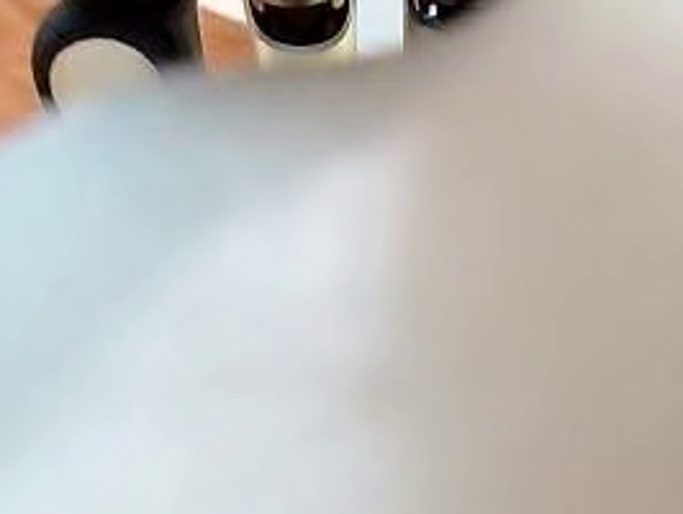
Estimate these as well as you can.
Range to the point at (568, 137) (millimeters)? Roughly is fine.
=> 64
i need the depth for the point at (360, 62)
Measure in millimeters. Roughly is fine.
=> 80
What's the depth of the point at (386, 330) in this frame (millimeters)? Roughly is fine.
=> 70
